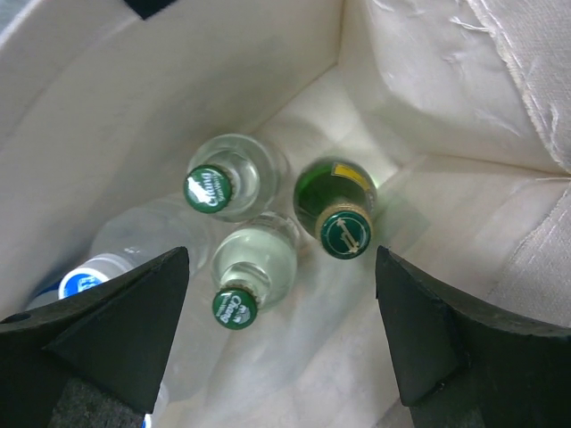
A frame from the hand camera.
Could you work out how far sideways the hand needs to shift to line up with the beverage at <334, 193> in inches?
1.2 to the right
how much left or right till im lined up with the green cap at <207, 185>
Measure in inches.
1.6 to the left
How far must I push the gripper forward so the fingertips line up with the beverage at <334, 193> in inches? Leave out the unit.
2.8
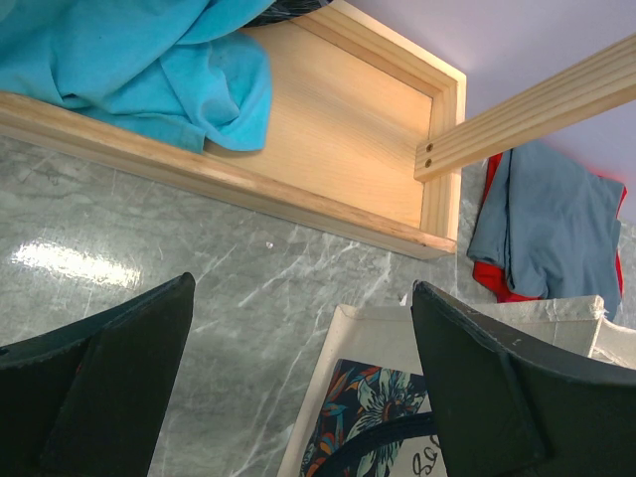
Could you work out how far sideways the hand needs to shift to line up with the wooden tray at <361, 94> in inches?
2.1 to the right
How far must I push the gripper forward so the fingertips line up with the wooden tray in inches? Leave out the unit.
13.7
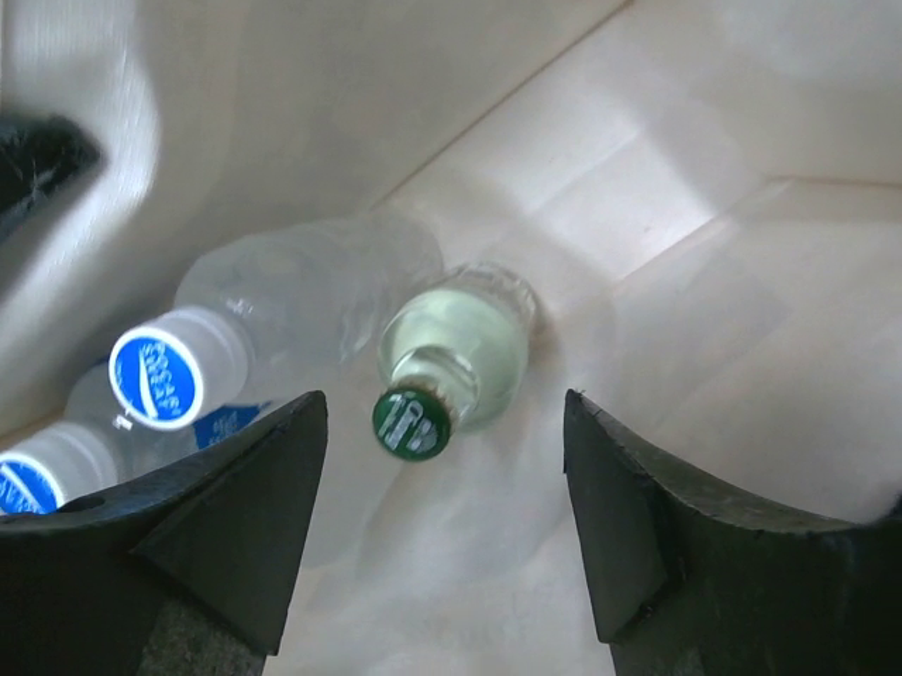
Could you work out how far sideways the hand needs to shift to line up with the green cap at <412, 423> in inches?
0.4 to the left
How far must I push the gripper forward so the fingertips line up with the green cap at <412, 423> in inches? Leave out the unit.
0.5
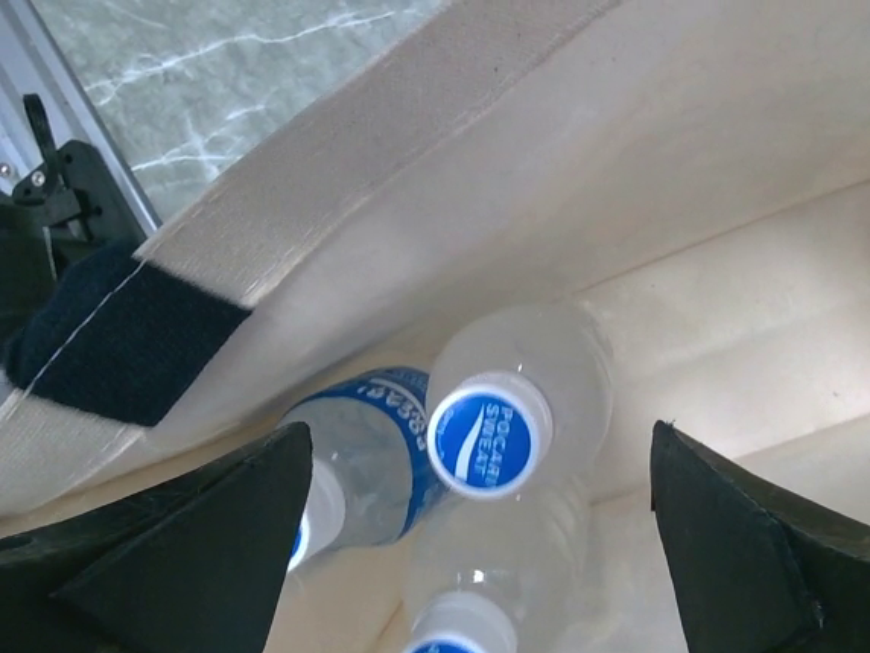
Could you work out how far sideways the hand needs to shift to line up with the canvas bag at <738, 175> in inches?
4.2 to the right
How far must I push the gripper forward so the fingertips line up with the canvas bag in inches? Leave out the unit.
5.7
